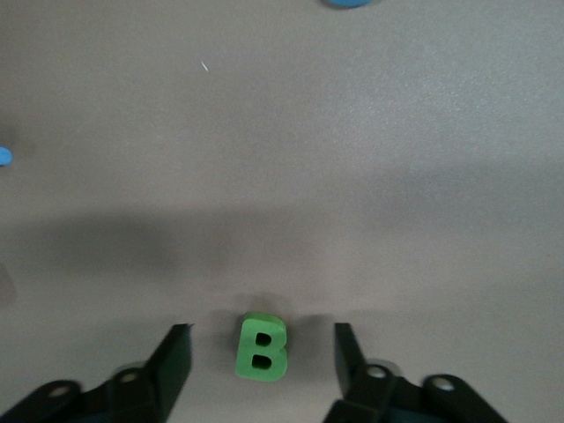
Find the distance between the spot at (426, 359) and the spot at (30, 93). In millimeters, please. No need to be exact.
=> 230mm.
What's the depth of the spot at (266, 240) in this frame? In millimeters, please. No need to be exact.
=> 163mm.
I'd like to know how much farther the spot at (30, 93) is than the spot at (141, 396) from where the camera is. In millimeters, please. No need to be exact.
=> 59mm.
